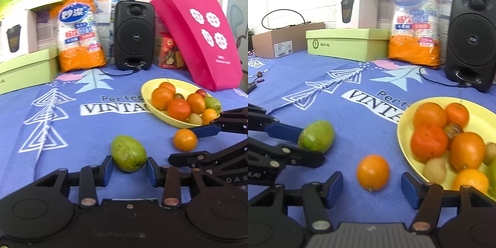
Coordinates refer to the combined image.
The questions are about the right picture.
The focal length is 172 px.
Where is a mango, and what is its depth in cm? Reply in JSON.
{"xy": [317, 136], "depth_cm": 17.4}
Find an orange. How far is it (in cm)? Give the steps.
Pixel: (373, 171)
Endpoints: (373, 154), (373, 191)
Apparent span = 191 - 154 = 37 px
Physical span ~ 3.3 cm
Distance from the camera = focal length * physical span / apparent span = 172 * 3.3 / 37 = 15.3 cm
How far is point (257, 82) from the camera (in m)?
0.368
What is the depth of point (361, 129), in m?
0.221
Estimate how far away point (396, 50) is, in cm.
41.5
